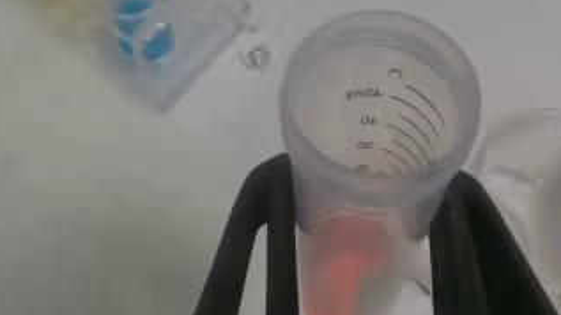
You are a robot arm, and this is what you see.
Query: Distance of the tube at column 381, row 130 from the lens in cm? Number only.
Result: 12.3
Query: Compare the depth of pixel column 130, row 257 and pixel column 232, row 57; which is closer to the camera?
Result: pixel column 130, row 257
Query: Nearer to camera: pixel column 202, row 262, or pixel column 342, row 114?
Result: pixel column 342, row 114
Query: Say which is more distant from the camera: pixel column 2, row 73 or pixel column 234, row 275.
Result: pixel column 2, row 73
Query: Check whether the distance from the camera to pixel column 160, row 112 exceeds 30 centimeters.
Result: Yes
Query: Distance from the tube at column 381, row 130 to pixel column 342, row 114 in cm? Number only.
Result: 1.0
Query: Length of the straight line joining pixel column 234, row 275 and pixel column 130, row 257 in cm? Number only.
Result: 24.2
